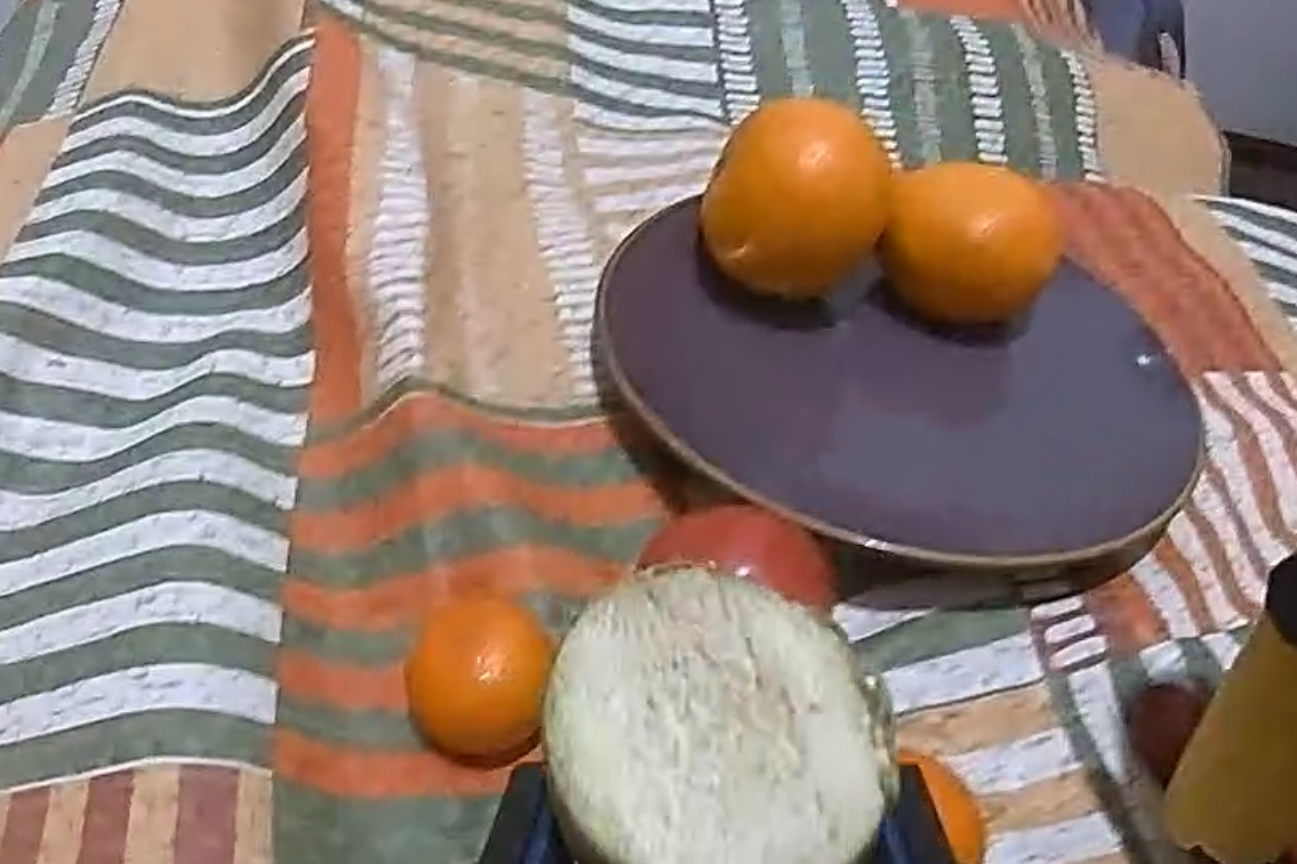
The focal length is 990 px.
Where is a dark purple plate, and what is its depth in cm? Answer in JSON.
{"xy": [1043, 439], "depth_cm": 29.1}
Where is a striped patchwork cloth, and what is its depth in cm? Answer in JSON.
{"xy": [32, 561], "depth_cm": 21.4}
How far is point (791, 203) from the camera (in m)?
0.277
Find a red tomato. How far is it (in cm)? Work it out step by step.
Location: (741, 540)
Edges: (662, 528), (831, 569)
Span in pixels = √((831 − 662)² + (569 − 528)²) = 174 px
True span ≈ 3.9 cm
Depth = focal length × true span / span in pixels = 990 × 3.9 / 174 = 22.2 cm
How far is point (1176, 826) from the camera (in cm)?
19.5
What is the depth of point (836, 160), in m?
0.278
